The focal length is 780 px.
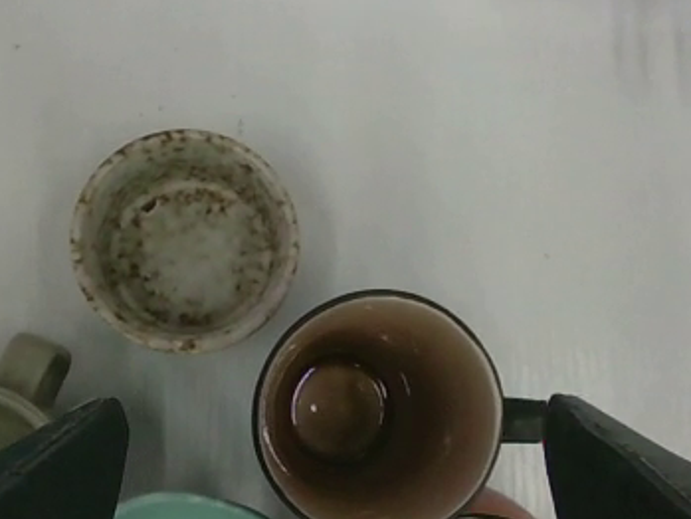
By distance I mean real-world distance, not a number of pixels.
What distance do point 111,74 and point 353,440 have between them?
16.2 centimetres

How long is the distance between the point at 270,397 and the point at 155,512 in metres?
0.049

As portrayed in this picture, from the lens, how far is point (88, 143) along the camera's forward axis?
0.285 metres

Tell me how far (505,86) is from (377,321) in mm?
131

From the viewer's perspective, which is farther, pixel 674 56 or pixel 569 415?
pixel 674 56

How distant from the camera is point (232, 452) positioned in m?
0.274

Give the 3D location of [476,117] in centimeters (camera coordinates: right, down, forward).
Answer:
(5.1, -5.5, 31.0)

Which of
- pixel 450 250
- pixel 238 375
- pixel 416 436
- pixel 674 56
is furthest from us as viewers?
pixel 674 56

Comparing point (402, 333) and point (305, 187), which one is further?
point (305, 187)

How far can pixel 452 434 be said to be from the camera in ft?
0.752

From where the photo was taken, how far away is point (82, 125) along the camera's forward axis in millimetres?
286

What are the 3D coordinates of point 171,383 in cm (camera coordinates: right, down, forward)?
(-6.3, 4.5, 27.5)

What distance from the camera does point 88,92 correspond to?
28.8cm

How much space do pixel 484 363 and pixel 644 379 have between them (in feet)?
0.398

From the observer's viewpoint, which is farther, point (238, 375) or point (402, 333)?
point (238, 375)

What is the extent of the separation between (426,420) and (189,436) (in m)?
0.087

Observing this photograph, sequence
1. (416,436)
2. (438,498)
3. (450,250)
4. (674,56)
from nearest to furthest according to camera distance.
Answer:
1. (438,498)
2. (416,436)
3. (450,250)
4. (674,56)

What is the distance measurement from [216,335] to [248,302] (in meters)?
0.036

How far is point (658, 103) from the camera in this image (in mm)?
323

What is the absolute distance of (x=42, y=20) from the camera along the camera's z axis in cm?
29.0

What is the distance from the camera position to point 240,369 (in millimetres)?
280

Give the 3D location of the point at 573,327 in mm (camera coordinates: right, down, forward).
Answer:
(89, 27, 302)

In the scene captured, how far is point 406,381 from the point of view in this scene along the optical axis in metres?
0.259
